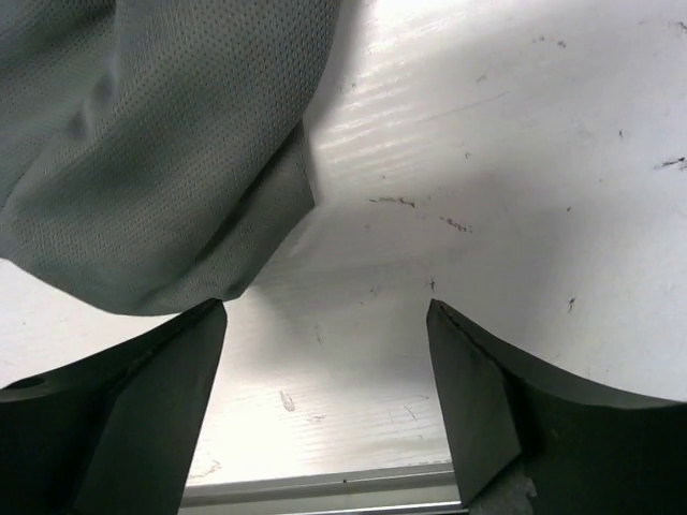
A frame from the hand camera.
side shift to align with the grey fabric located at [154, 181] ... 0.052 m to the left
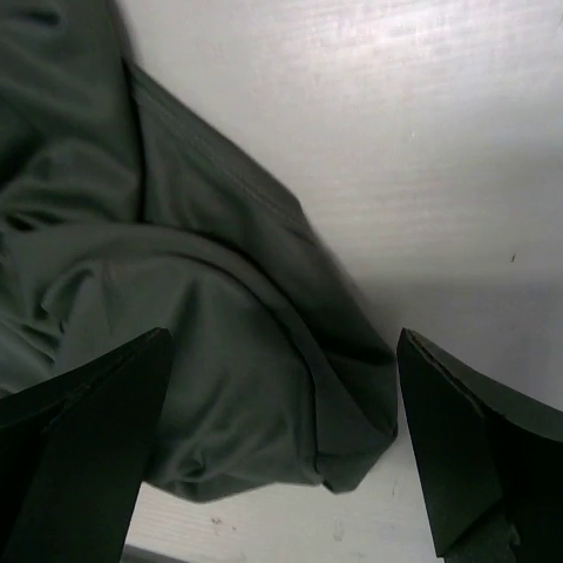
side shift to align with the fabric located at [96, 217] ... 0.084 m to the left
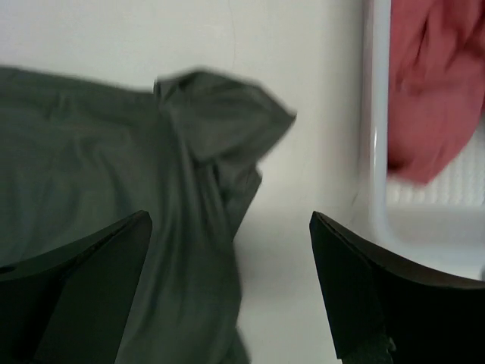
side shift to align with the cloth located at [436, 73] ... 0.205 m to the right
